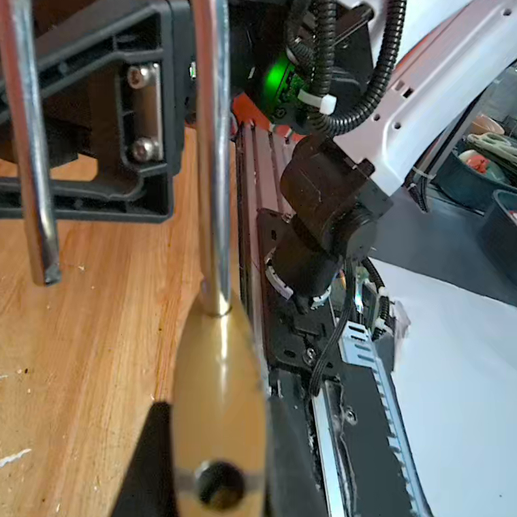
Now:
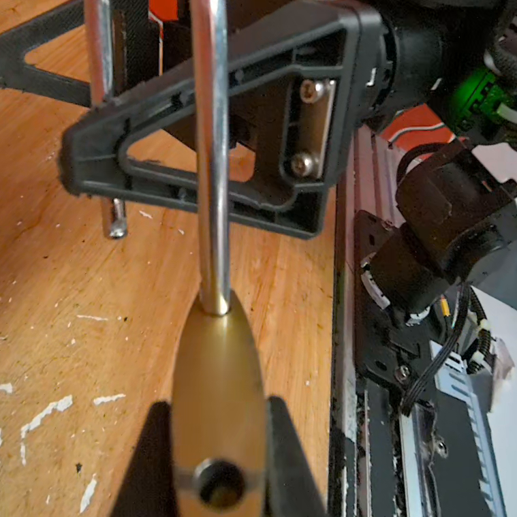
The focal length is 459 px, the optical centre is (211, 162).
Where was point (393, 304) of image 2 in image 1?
[296, 292]
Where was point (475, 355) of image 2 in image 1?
[377, 321]
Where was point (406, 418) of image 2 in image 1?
[317, 397]
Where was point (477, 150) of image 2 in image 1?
[335, 138]
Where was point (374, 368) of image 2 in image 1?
[283, 357]
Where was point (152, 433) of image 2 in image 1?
on the gripper
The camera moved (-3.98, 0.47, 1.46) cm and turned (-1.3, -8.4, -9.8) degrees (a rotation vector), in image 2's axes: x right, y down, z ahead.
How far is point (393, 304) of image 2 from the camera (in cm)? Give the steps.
Match in image 1: (296, 292)
Lens distortion: small, but non-square pixels can throw off triangulation
Depth by eye ~ 41.1 cm
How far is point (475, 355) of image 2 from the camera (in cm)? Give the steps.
Match in image 1: (377, 321)
Lens distortion: small, but non-square pixels can throw off triangulation
Depth by eye ~ 43.3 cm
